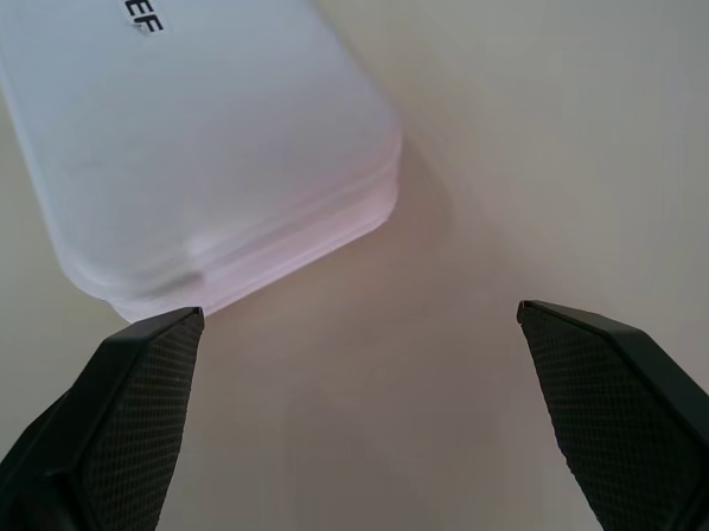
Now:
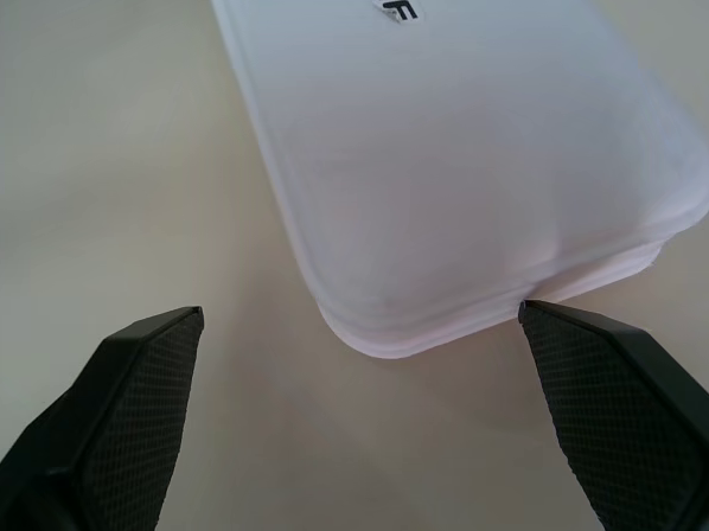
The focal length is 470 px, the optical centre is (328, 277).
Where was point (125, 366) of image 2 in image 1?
on the gripper
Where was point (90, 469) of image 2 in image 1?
on the gripper
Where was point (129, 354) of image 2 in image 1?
on the gripper
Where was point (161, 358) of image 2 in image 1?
on the gripper
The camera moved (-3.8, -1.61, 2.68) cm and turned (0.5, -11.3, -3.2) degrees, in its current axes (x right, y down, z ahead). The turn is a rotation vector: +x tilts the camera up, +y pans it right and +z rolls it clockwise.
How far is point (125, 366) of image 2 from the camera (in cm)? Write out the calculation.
In image 1: it moves with the camera, so can't triangulate
Depth by eye ≈ 6.7 cm
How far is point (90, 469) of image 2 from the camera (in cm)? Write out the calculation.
In image 1: it moves with the camera, so can't triangulate
Depth by eye ≈ 5.6 cm
